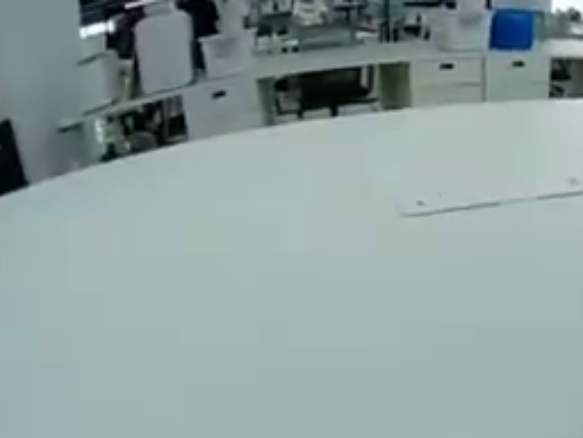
Of the surface at x=251, y=220 and the surface at x=495, y=265, the camera is closer to the surface at x=495, y=265.
In this photo, of the surface at x=497, y=142 and the surface at x=281, y=304, the more distant one is the surface at x=497, y=142.
The surface at x=440, y=206 appears at a camera distance of 59cm.
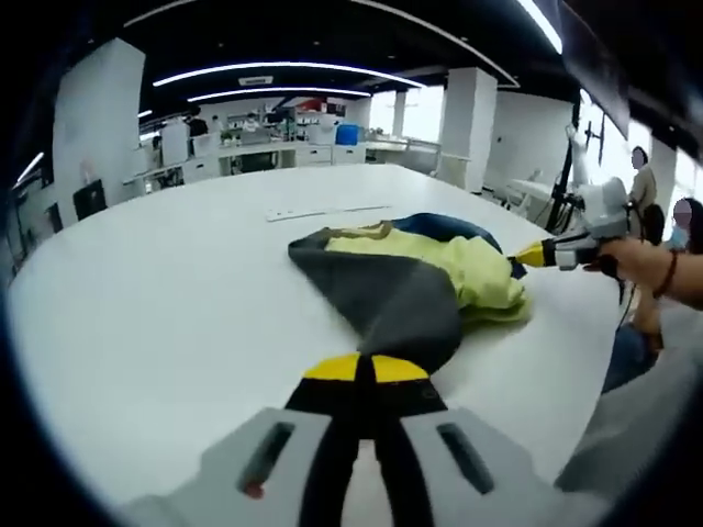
Of the surface at x=456, y=85 and the surface at x=365, y=112, the camera is closer to the surface at x=456, y=85.
In this photo, of the surface at x=299, y=253 and the surface at x=438, y=129, the more distant one is the surface at x=438, y=129.
The surface at x=471, y=378 appears at a camera distance of 18cm.
